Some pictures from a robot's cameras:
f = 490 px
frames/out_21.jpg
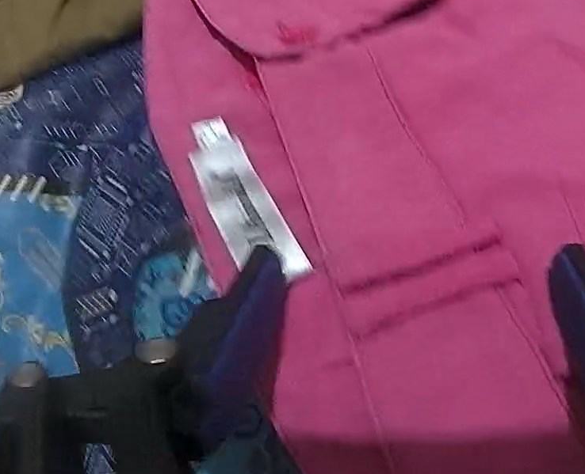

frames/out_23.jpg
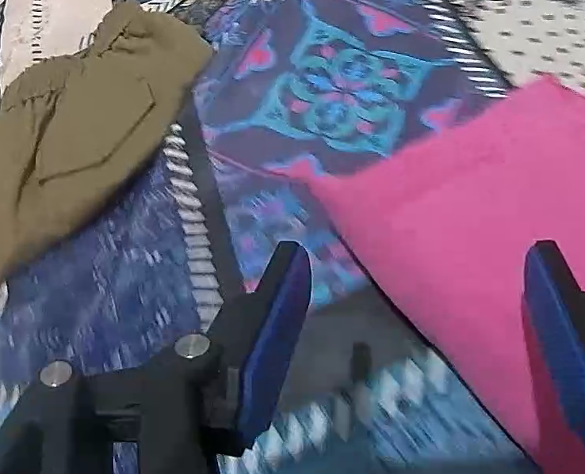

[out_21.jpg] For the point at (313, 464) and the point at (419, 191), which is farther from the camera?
point at (419, 191)
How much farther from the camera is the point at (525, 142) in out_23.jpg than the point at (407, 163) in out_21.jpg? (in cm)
2.6
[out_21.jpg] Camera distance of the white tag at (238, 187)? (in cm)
15.5
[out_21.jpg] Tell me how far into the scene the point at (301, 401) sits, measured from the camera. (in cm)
11.7
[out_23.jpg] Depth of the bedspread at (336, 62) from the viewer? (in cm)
30.1
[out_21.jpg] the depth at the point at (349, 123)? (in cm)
15.8
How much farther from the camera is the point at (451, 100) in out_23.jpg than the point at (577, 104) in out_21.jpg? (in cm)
13.9
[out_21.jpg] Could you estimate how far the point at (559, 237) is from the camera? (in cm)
12.1
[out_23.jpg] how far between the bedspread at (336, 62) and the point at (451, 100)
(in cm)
7.9
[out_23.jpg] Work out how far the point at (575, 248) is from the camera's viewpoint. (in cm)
14.4
